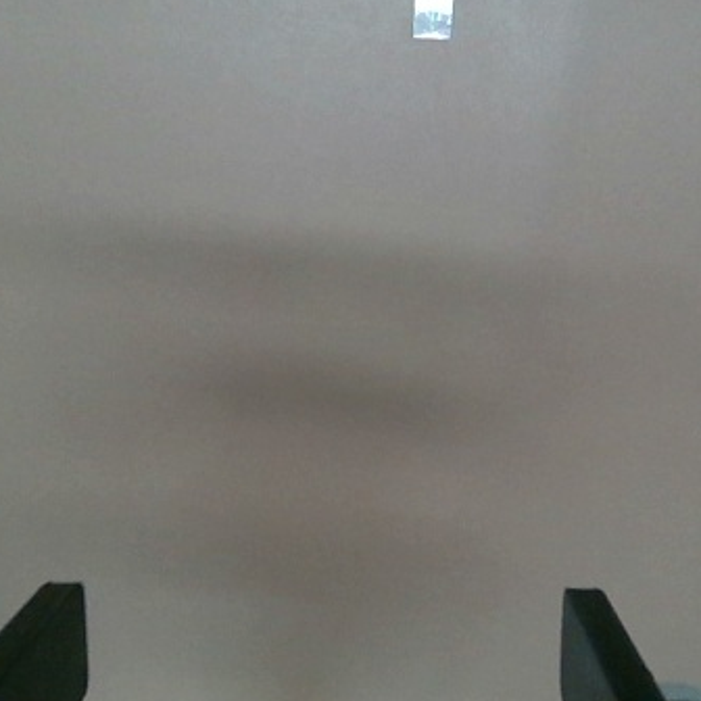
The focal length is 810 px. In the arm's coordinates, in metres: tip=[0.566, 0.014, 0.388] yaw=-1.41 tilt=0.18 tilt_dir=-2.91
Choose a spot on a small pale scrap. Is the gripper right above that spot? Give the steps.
Small pale scrap: pixel (434, 5)
Where the gripper would land: (354, 235)
Gap right in the picture ≈ 0.054 m
Gap up in the picture ≈ 0.145 m
Picture right, in the arm's axes = (cos(yaw), sin(yaw)) = (cos(-1.41), sin(-1.41)) = (0.160, -0.987)
Picture up, in the arm's axes = (-sin(yaw), cos(yaw)) = (0.987, 0.160)
Move = gap right × picture right + gap up × picture up = 0.054 × (0.160, -0.987) + 0.145 × (0.987, 0.160) = (0.152, -0.030) m
New position = tip + move = (0.566, 0.014) + (0.152, -0.030) = (0.718, -0.016) m
Distance to move = √(0.152² + (-0.030)²) = 0.155 m
Lined up (within 0.02 m)? 0.155 ≥ 0.02, so no
